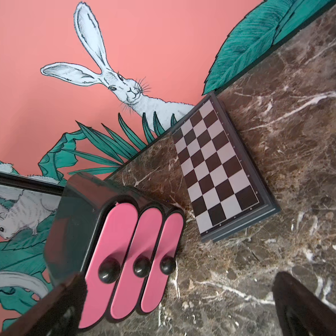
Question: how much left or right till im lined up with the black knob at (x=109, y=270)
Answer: left 10cm

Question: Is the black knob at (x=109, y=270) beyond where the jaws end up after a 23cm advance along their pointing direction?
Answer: no

